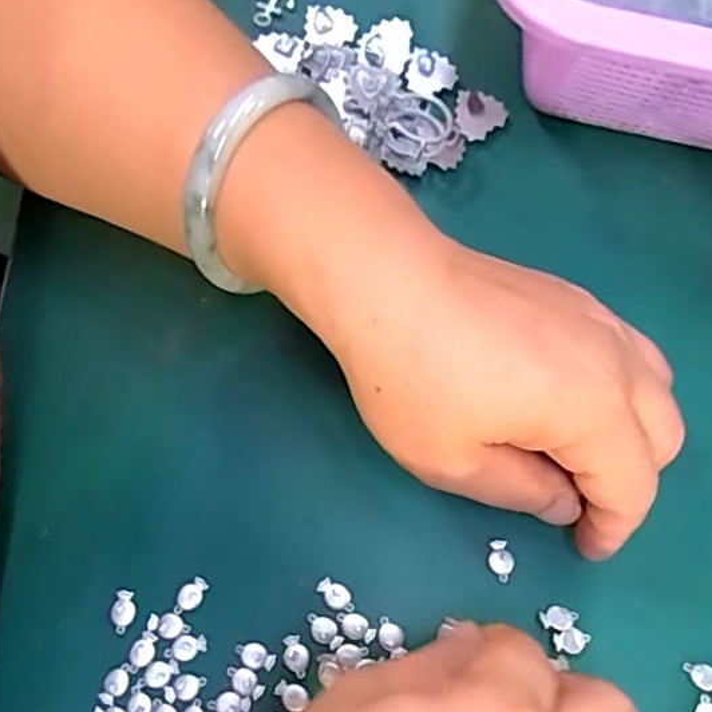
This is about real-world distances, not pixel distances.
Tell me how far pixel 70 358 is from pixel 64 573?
0.079 meters

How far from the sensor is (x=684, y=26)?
23.0 centimetres

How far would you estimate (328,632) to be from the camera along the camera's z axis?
0.821 ft

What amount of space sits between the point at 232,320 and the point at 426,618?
128mm

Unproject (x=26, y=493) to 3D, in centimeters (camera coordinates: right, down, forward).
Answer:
(-11.9, 5.0, 26.2)

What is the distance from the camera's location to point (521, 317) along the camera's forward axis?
212 millimetres

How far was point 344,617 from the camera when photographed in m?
0.252

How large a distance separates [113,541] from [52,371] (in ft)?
0.222

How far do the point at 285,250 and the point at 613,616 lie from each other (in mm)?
168

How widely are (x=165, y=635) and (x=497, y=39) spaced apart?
0.258m

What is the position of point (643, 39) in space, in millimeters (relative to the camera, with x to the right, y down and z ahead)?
(79, -85, 228)

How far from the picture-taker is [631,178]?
31.1cm

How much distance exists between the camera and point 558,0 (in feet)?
0.759

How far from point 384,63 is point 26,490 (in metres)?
0.210

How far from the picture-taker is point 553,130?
31.5cm

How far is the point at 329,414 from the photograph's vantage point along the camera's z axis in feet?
0.897

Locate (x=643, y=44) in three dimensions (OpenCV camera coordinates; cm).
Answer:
(7.9, -8.4, 22.9)

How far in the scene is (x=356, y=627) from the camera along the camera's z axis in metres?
0.251
